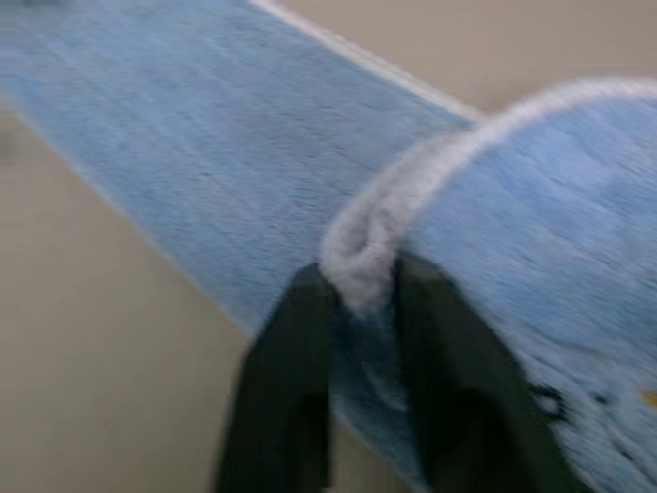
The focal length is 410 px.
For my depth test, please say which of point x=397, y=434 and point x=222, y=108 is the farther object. Point x=222, y=108
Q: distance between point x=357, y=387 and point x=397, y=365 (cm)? 1.0cm
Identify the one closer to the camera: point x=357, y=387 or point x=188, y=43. Point x=357, y=387
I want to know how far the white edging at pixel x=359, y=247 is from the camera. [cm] 8.9cm
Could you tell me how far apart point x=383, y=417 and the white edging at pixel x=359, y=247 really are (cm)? 3.6cm
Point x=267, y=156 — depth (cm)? 12.8cm
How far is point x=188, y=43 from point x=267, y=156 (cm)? 7.0cm
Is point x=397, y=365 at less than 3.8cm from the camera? No
